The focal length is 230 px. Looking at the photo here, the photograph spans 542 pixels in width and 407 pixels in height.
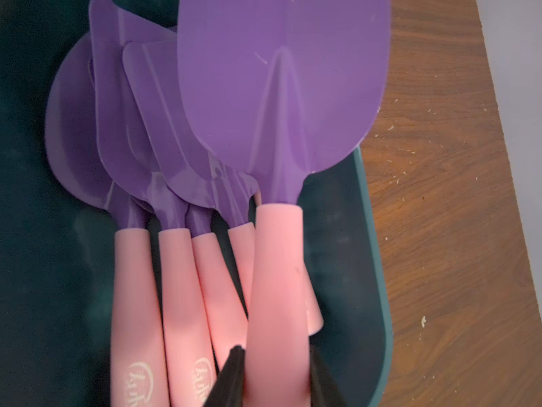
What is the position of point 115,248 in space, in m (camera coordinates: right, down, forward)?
(-0.083, 0.023, 0.121)

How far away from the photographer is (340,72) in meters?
0.088

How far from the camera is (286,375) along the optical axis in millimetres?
64

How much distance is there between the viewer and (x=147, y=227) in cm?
13.6

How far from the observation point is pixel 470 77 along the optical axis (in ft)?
0.971

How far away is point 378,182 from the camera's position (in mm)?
220

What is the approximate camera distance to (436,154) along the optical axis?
0.843 ft

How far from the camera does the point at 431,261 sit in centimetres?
23.8

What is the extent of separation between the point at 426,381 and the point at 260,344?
10.20 inches

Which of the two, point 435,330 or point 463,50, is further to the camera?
point 463,50

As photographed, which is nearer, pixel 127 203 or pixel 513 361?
pixel 127 203

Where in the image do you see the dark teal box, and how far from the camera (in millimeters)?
[381,282], 132 millimeters

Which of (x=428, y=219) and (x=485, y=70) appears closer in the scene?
(x=428, y=219)

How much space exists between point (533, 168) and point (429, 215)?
0.251 metres

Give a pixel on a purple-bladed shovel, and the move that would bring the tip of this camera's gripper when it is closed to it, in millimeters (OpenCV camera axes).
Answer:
[281, 105], offset (3, -90, -5)

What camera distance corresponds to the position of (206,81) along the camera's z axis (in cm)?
9.0

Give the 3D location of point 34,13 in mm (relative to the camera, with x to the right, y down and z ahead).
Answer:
(-124, -93, 128)

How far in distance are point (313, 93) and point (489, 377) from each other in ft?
1.254

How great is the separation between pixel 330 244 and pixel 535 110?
0.409 m
